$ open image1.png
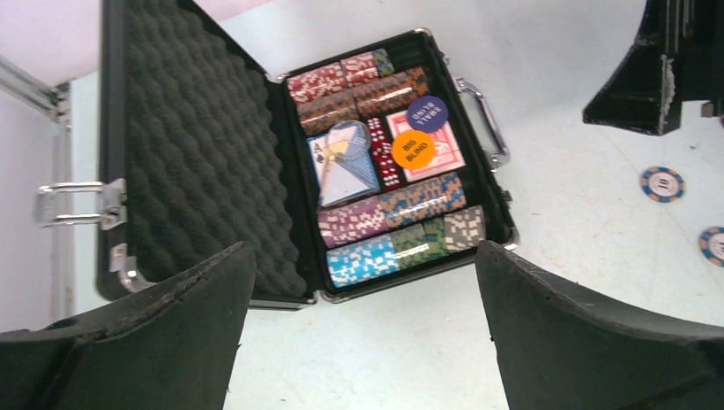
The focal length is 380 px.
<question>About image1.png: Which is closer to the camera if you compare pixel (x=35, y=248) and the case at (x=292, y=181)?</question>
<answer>case at (x=292, y=181)</answer>
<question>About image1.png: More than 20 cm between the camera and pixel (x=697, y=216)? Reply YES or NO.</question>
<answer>YES</answer>
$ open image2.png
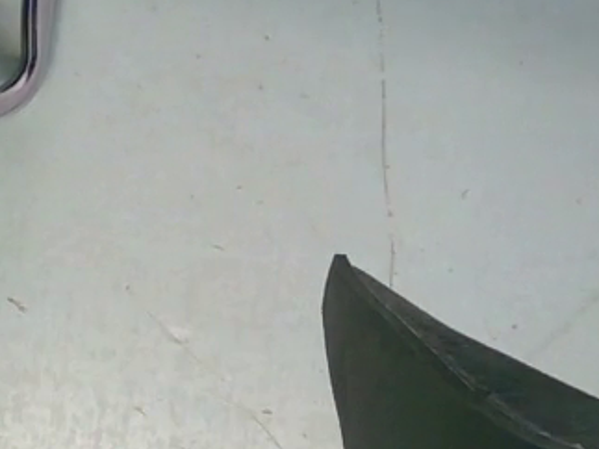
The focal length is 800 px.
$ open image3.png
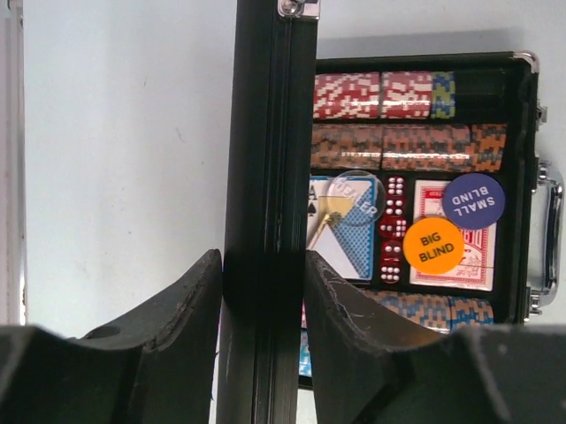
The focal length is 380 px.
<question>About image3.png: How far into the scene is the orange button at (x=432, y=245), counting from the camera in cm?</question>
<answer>32.7</answer>
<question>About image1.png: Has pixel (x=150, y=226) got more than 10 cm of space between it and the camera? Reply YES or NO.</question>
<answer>YES</answer>
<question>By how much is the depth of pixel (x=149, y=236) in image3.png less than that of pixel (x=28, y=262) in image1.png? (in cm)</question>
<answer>10.7</answer>
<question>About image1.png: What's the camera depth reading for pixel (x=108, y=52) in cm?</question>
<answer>26.5</answer>
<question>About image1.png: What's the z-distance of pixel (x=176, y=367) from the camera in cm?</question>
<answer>9.0</answer>
